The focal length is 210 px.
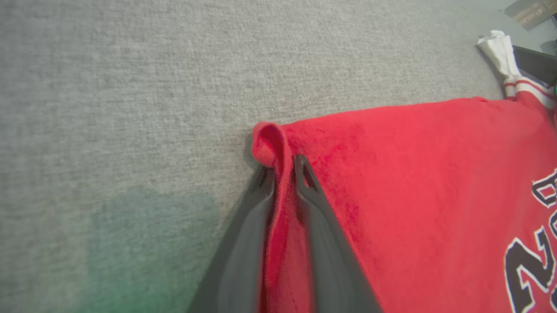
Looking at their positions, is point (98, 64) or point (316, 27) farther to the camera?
point (316, 27)

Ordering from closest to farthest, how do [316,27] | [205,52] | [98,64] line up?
[98,64], [205,52], [316,27]

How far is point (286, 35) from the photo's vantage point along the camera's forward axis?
0.403 ft

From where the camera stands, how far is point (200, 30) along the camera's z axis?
0.103m

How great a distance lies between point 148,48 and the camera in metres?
0.091

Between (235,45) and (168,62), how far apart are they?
3.4 cm

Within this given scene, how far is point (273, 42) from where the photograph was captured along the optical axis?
0.118 m

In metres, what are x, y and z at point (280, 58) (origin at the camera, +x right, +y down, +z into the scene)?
(0.001, -0.052, 0.118)

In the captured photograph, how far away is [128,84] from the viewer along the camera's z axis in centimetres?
8.5

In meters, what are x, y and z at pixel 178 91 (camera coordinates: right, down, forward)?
(-0.043, -0.027, 0.093)

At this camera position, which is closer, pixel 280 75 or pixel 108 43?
pixel 108 43

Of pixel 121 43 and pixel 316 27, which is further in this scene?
pixel 316 27

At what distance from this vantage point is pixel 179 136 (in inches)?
3.50

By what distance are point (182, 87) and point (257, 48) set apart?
4.5 cm

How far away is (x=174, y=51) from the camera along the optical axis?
9.6 cm

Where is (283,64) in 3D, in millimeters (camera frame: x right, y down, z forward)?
(3, -49, 118)

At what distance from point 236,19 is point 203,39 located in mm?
23

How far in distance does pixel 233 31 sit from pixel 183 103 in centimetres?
4.8

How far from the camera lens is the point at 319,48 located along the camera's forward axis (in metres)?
0.130

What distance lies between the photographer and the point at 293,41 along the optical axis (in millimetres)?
124

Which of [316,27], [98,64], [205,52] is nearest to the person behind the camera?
[98,64]
